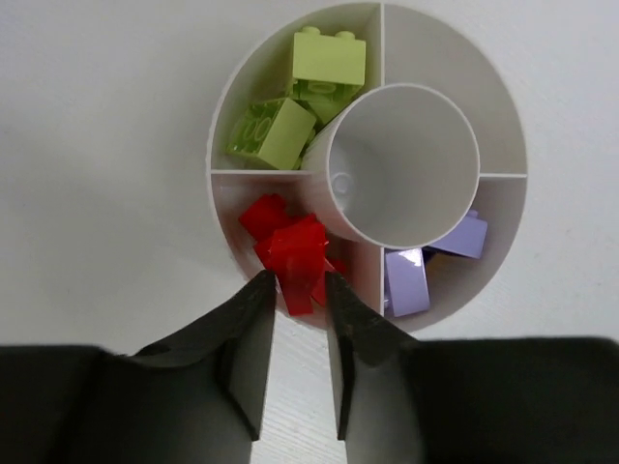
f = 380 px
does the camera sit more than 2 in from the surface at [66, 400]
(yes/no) No
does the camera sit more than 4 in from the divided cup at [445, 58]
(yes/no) Yes
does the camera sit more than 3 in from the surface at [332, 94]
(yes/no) Yes
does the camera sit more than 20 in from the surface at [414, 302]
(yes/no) No
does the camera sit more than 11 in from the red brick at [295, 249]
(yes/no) No
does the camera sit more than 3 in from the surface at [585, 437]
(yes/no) No
